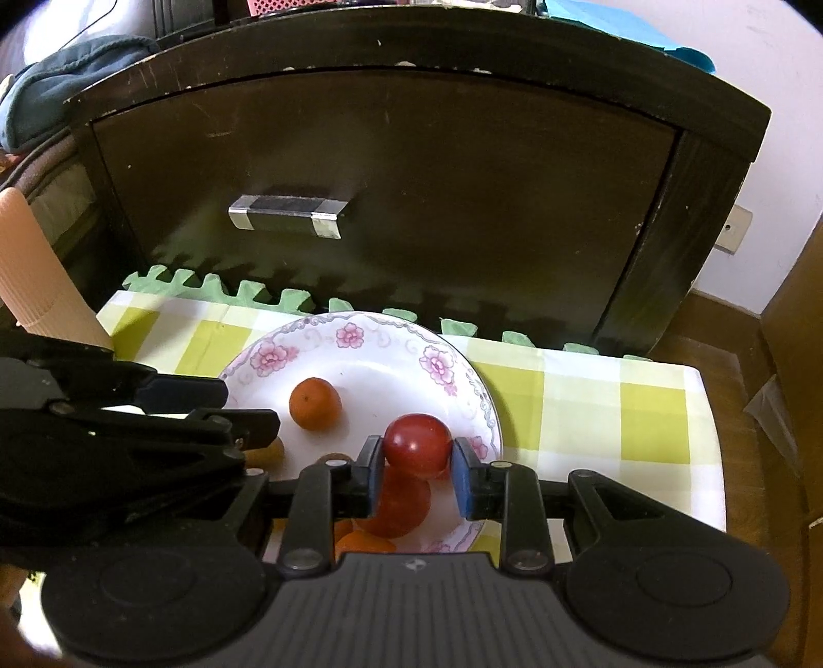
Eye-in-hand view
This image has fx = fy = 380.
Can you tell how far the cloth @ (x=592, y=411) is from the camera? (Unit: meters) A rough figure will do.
Approx. 0.23 m.
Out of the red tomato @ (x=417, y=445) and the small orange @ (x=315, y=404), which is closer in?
The red tomato.
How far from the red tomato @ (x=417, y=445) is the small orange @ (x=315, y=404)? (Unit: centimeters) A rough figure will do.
Approx. 9 cm.
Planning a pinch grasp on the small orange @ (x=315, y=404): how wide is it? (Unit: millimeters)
Approx. 33 mm.
